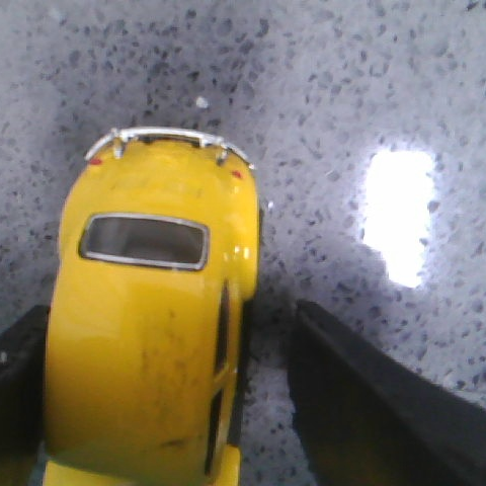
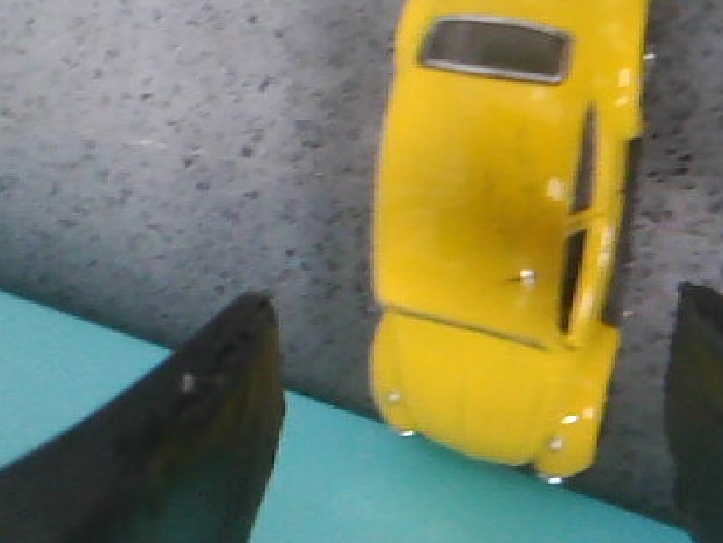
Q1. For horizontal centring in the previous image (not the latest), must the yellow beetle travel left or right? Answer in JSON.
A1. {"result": "right"}

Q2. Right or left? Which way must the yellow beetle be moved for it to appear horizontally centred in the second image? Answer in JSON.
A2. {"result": "left"}

